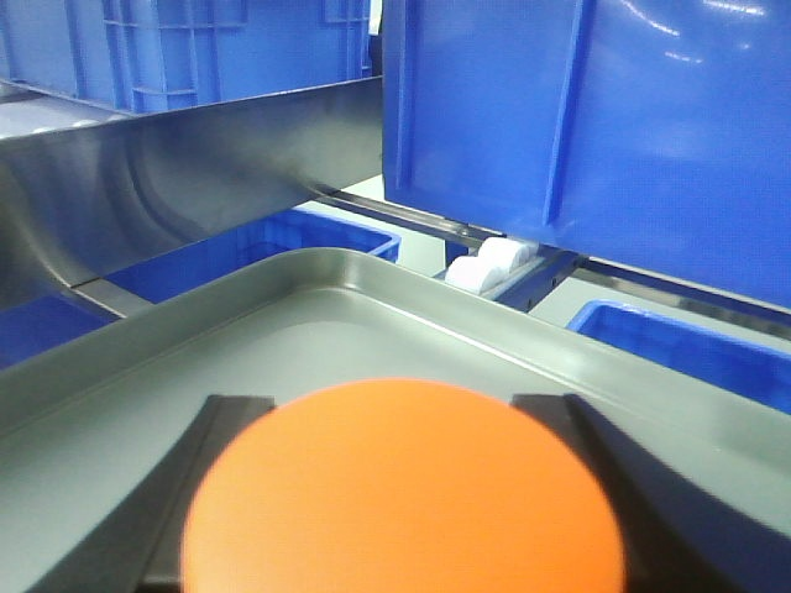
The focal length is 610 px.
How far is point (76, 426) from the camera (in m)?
0.197
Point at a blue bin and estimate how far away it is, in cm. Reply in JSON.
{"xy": [309, 229], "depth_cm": 103.0}
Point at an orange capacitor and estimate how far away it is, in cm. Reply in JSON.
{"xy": [386, 484], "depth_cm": 7.7}
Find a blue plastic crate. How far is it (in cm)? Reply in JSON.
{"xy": [139, 56], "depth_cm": 53.6}
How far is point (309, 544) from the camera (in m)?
0.069
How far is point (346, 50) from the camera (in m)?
0.695
